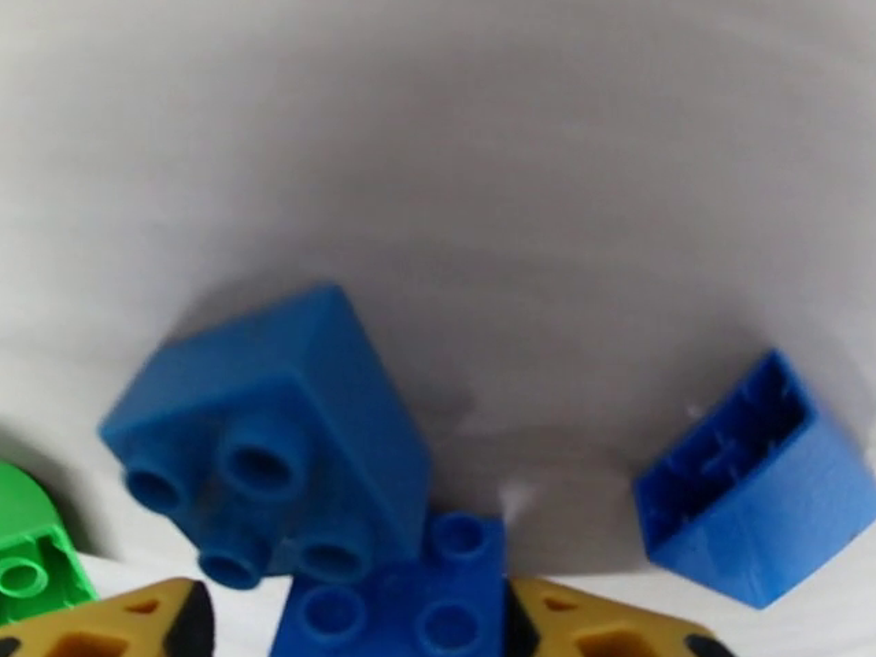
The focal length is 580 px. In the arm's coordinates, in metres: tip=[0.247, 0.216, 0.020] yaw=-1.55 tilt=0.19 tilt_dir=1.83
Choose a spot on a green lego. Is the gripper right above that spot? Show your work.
Green lego: pixel (4, 552)
Where the gripper would land: (372, 610)
Error right in the image ≈ -0.078 m
Error up in the image ≈ -0.002 m
Image right, in the arm's axes = (cos(yaw), sin(yaw)) = (cos(-1.55), sin(-1.55)) = (0.021, -1.000)
Image up, in the arm's axes = (-sin(yaw), cos(yaw)) = (1.000, 0.021)
Move = error right × image right + error up × image up = -0.078 × (0.021, -1.000) + (-0.002) × (1.000, 0.021) = (-0.004, 0.078) m
New position = tip + move = (0.247, 0.216) + (-0.004, 0.078) = (0.243, 0.294) m
Length of the move = √((-0.004)² + 0.078²) = 0.078 m
Lined up (within 0.02 m)? 0.078 ≥ 0.02, so no
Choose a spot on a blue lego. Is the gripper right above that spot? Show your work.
Blue lego: pixel (263, 429)
Where the gripper would land: (372, 610)
Error right in the image ≈ -0.010 m
Error up in the image ≈ 0.050 m
Image right, in the arm's axes = (cos(yaw), sin(yaw)) = (cos(-1.55), sin(-1.55)) = (0.021, -1.000)
Image up, in the arm's axes = (-sin(yaw), cos(yaw)) = (1.000, 0.021)
Move = error right × image right + error up × image up = -0.010 × (0.021, -1.000) + 0.050 × (1.000, 0.021) = (0.050, 0.011) m
New position = tip + move = (0.247, 0.216) + (0.050, 0.011) = (0.297, 0.227) m
Length of the move = √(0.050² + 0.011²) = 0.051 m
Lined up (within 0.02 m)? 0.051 ≥ 0.02, so no
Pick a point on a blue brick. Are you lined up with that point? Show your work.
Blue brick: pixel (411, 635)
Where the gripper would land: (372, 610)
Error right in the image ≈ 0.007 m
Error up in the image ≈ 0.018 m (measured in the arm's xy plane; from this camera angle, the point appears below the landing spot)
Image right, in the arm's axes = (cos(yaw), sin(yaw)) = (cos(-1.55), sin(-1.55)) = (0.021, -1.000)
Image up, in the arm's axes = (-sin(yaw), cos(yaw)) = (1.000, 0.021)
Move = error right × image right + error up × image up = 0.007 × (0.021, -1.000) + 0.018 × (1.000, 0.021) = (0.018, -0.007) m
New position = tip + move = (0.247, 0.216) + (0.018, -0.007) = (0.265, 0.209) m
Length of the move = √(0.018² + (-0.007)²) = 0.019 m
Lined up (within 0.02 m)? 0.019 < 0.02, so yes
